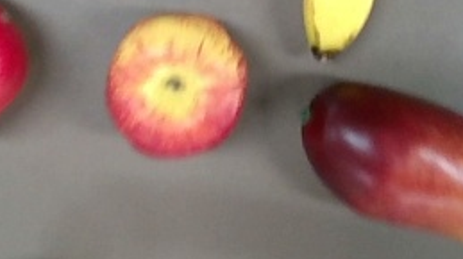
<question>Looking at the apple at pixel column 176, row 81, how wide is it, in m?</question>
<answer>around 0.064 m</answer>
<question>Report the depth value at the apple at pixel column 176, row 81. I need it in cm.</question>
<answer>around 32.2 cm</answer>
